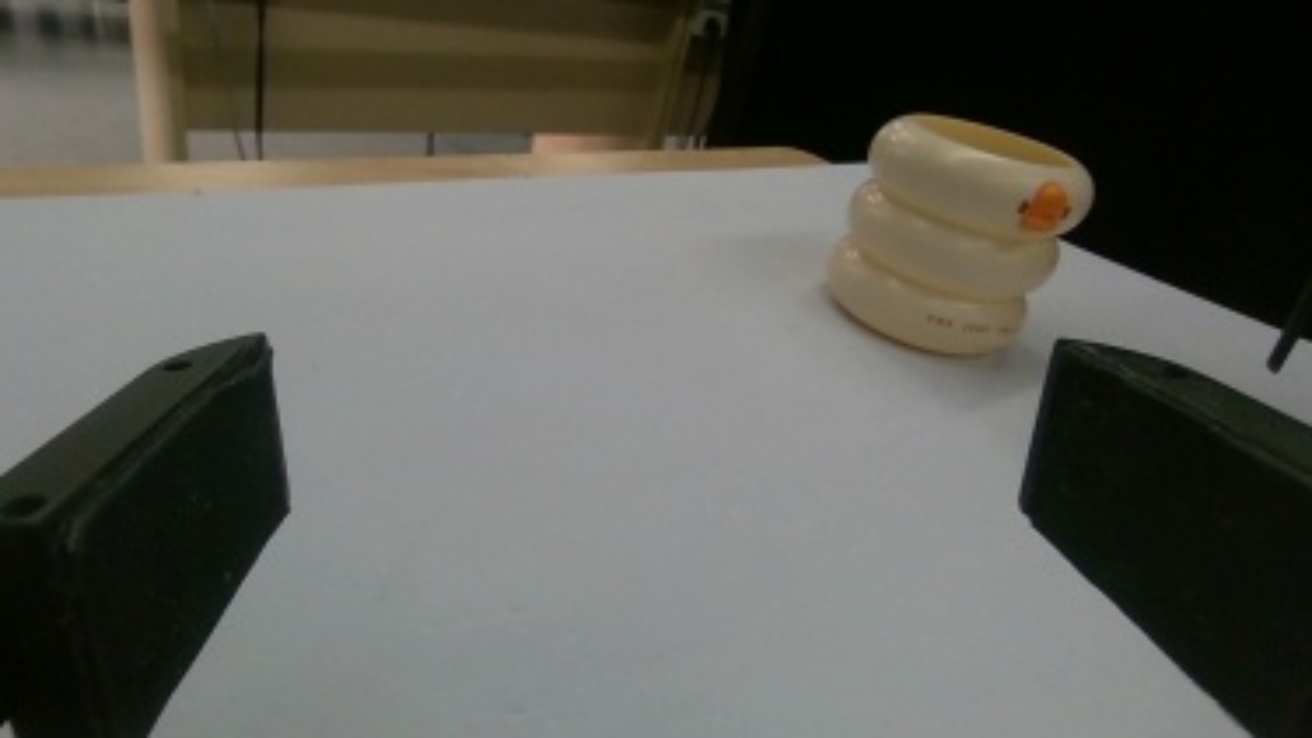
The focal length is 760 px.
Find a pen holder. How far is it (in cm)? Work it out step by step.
Location: (974, 194)
Opposite edges: (851, 199), (1052, 271)
Size in pixels = √((1052 − 851)² + (271 − 199)²) = 214 px
True size ≈ 9.9 cm
Depth = focal length × true size / size in pixels = 760 × 9.9 / 214 = 35.2 cm
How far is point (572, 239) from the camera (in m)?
0.43
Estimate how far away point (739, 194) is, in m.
0.56
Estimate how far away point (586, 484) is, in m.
0.25
